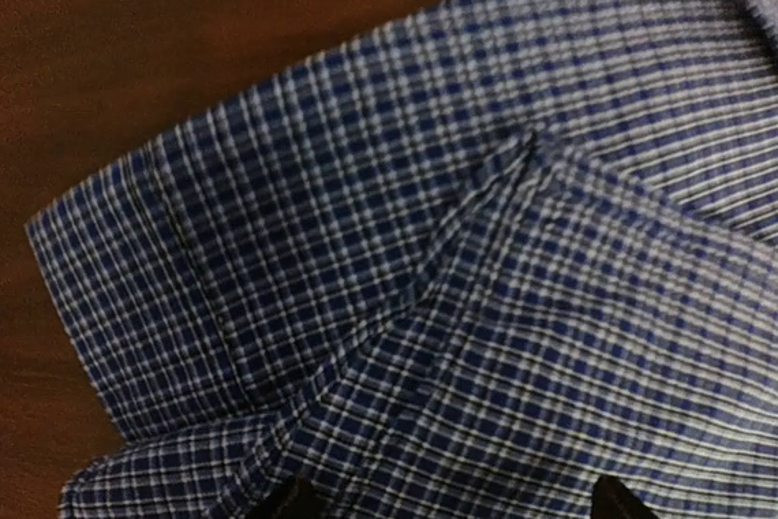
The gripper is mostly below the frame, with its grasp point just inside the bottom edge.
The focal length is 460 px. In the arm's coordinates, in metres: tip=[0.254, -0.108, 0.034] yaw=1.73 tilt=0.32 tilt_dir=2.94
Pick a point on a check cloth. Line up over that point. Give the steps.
Check cloth: pixel (532, 243)
Where the gripper would land: (447, 473)
Gap right in the picture: about 0.024 m
Gap up in the picture: about 0.055 m
Picture right, in the arm's axes = (cos(yaw), sin(yaw)) = (cos(1.73), sin(1.73)) = (-0.159, 0.987)
Picture up, in the arm's axes = (-sin(yaw), cos(yaw)) = (-0.987, -0.159)
Move = gap right * picture right + gap up * picture up = 0.024 * (-0.159, 0.987) + 0.055 * (-0.987, -0.159) = (-0.058, 0.015) m
New position = tip + move = (0.254, -0.108) + (-0.058, 0.015) = (0.196, -0.093) m
Length of the move = sqrt((-0.058)^2 + 0.015^2) = 0.060 m
Already lined up (within 0.02 m)? 0.060 >= 0.02, so no
